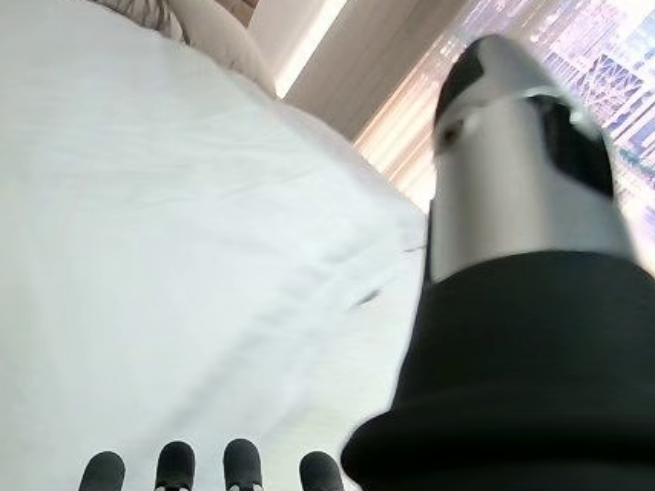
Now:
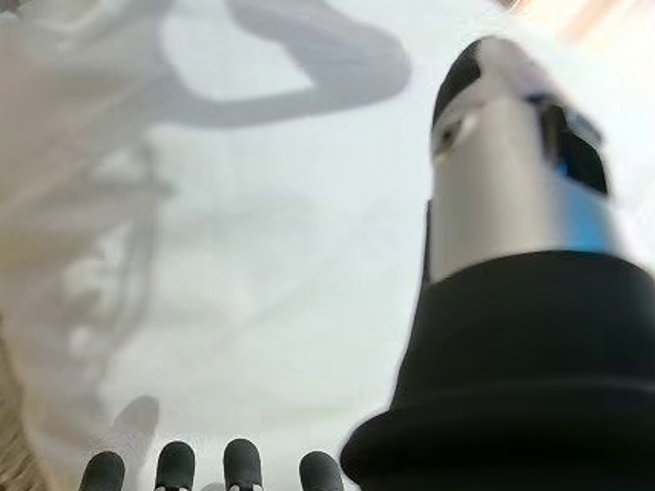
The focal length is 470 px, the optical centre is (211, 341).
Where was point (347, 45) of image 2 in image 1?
out of view
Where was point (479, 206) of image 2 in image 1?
on the gripper
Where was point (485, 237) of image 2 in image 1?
on the gripper
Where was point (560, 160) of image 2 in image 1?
on the gripper
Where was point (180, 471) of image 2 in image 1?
on the gripper
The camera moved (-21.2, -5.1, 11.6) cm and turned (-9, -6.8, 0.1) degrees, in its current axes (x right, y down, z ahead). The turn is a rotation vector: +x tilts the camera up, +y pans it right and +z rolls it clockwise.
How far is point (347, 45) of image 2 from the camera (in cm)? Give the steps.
Match in image 1: out of view, so can't triangulate
Depth ≈ 24.1 cm
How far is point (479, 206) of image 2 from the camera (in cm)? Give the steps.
Match in image 1: it moves with the camera, so can't triangulate
Depth ≈ 6.2 cm
